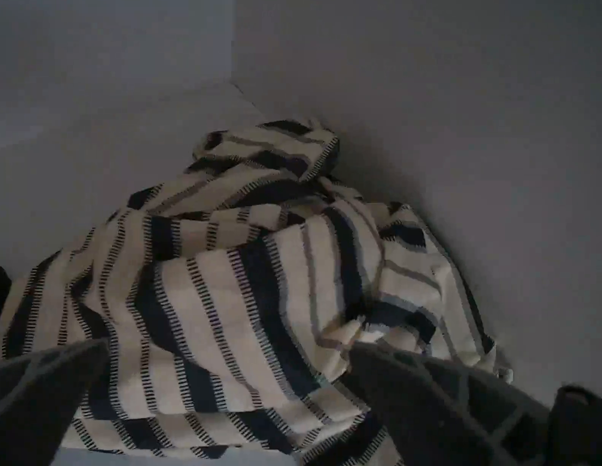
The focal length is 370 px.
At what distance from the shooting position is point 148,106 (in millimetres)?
411

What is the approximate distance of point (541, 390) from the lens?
0.25 metres

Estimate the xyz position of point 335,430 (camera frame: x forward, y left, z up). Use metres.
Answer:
(0.205, -0.022, -0.111)

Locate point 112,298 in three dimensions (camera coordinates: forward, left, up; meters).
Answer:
(0.169, 0.092, -0.032)

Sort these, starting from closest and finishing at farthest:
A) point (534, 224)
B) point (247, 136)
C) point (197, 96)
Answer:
point (534, 224)
point (247, 136)
point (197, 96)

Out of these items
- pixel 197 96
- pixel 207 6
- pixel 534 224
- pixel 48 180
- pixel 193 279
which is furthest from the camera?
pixel 197 96

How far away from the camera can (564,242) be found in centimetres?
20.9

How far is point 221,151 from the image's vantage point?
0.28 m

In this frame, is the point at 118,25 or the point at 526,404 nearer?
the point at 526,404

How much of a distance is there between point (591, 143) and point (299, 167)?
164 mm

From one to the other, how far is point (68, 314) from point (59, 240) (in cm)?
12.9

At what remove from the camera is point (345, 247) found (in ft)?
0.65

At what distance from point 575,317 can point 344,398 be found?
0.481ft

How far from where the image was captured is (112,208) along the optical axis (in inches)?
12.25

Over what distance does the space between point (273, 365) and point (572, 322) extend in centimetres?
18.3

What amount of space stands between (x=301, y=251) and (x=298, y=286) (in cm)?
1.7

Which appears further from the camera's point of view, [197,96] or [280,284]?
[197,96]

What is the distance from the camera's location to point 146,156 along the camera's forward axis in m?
0.36

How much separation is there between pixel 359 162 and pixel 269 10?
171mm

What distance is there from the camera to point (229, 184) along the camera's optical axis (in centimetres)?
20.8

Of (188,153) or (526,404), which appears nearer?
(526,404)

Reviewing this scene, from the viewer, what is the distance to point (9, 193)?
11.92 inches

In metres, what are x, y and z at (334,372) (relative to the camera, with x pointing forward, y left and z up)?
(0.189, -0.018, -0.071)
